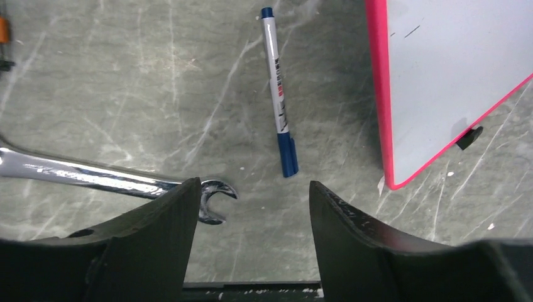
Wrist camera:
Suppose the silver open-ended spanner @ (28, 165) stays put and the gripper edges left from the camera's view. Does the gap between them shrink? Yes
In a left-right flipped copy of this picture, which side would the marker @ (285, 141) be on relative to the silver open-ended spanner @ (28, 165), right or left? Left
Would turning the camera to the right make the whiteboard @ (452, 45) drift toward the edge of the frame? No
